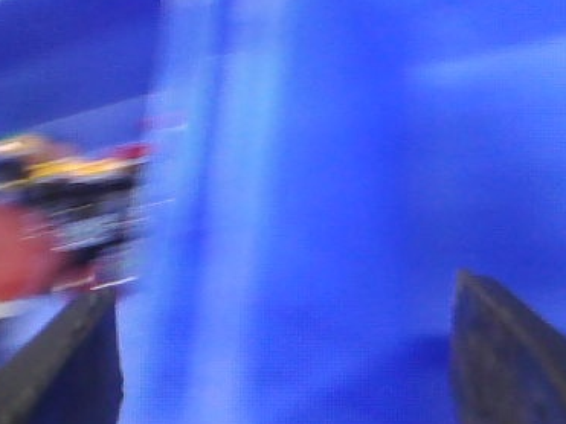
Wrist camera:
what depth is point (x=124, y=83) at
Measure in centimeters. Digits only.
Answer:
64.3
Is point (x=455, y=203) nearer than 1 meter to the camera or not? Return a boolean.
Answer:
true
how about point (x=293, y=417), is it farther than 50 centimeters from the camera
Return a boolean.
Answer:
false
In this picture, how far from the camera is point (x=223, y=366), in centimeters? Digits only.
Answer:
29.7
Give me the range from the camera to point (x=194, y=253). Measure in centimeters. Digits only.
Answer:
36.0
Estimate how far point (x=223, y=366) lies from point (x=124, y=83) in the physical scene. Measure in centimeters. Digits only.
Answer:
40.2
